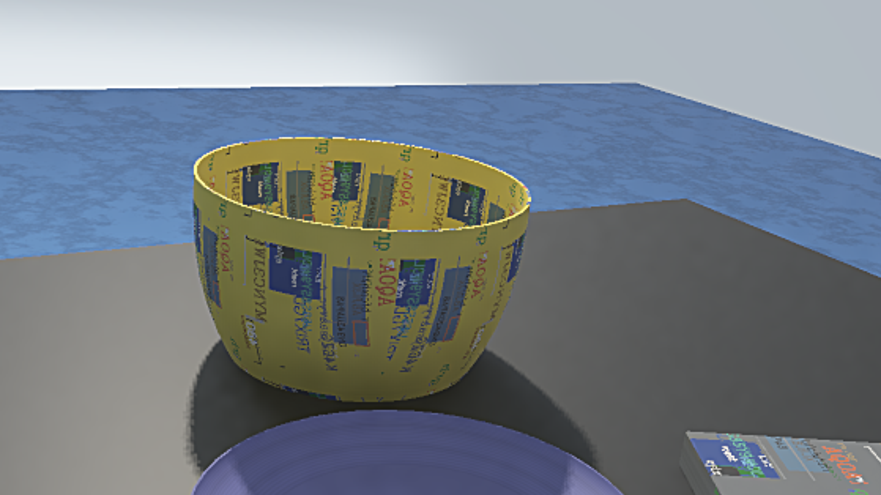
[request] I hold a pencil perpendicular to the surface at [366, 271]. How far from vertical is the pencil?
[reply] 88°.
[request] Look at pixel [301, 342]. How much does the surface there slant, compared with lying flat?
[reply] 75°.
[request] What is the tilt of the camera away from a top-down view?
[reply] 72°.
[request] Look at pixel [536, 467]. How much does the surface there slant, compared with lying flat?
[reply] 25°.
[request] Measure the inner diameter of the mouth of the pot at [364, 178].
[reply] 7.6 inches.
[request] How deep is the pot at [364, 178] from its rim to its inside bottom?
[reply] 4.2 inches.
